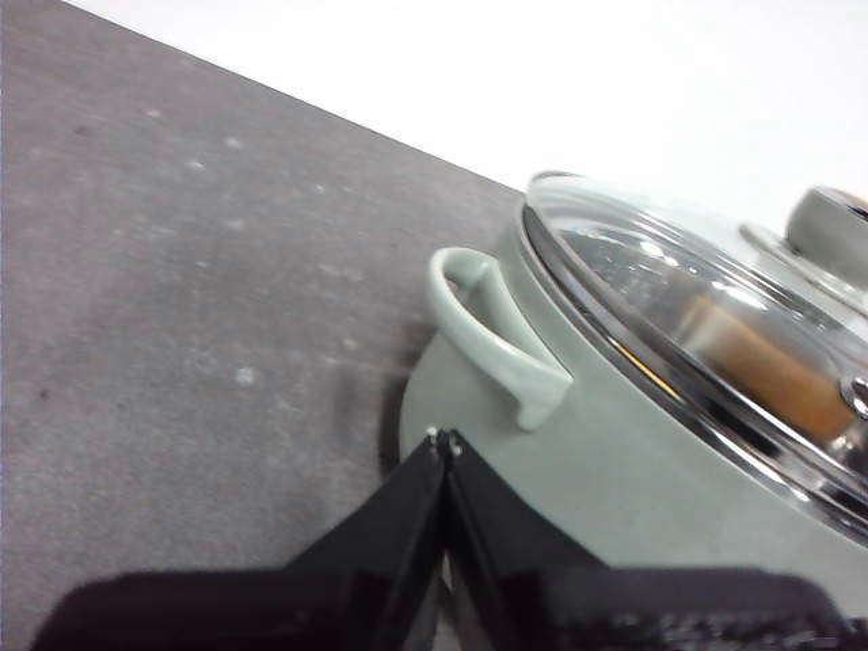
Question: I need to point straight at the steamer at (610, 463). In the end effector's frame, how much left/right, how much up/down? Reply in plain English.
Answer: To center the steamer at (610, 463) on the tool axis, the gripper moves 5.0 centimeters right and 3.1 centimeters down.

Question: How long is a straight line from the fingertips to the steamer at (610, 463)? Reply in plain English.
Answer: The straight-line distance between the gripper tips and the steamer at (610, 463) is 7.2 centimeters.

